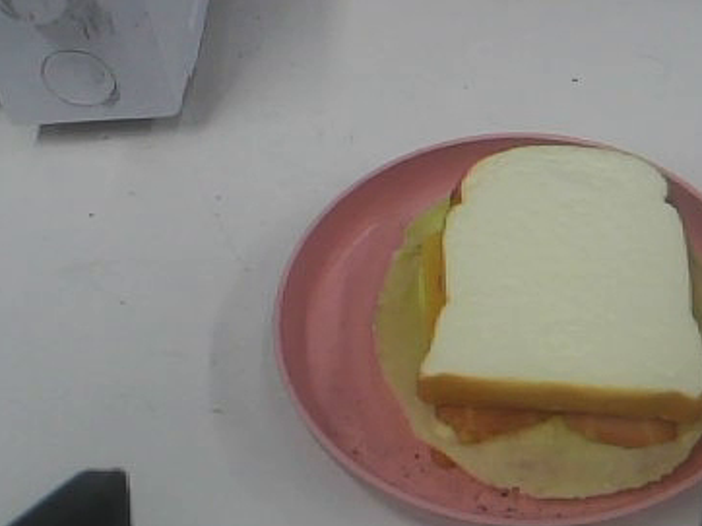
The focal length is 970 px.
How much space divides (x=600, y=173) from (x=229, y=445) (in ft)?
0.647

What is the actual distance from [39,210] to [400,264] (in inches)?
8.05

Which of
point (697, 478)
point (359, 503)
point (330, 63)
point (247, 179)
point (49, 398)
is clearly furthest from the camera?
point (330, 63)

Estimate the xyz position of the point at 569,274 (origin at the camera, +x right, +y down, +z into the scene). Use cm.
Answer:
(8.7, 0.5, 38.3)

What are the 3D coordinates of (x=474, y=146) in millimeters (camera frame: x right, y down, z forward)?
(60, -57, 471)

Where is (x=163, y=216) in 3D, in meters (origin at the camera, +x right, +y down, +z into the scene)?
(-0.096, -0.024, 0.507)

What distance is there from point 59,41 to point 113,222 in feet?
0.303

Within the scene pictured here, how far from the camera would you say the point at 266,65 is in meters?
0.582

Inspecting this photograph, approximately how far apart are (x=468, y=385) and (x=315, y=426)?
6.5 centimetres

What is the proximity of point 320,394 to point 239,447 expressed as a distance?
0.040 metres

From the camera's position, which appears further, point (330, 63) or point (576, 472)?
point (330, 63)

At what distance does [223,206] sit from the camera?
507 millimetres

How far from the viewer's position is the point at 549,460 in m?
0.365

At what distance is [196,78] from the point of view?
1.903ft

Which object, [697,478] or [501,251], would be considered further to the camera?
[501,251]

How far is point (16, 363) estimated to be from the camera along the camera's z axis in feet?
1.488

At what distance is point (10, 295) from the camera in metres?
0.482

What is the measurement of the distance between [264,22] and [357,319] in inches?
9.93

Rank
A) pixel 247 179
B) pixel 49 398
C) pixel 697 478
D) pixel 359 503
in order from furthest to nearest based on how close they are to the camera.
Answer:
pixel 247 179 > pixel 49 398 > pixel 359 503 > pixel 697 478

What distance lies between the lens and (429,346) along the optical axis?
374 mm

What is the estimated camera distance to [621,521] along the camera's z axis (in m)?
0.367

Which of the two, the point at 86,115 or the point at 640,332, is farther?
the point at 86,115

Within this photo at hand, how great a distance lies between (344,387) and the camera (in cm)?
41.6
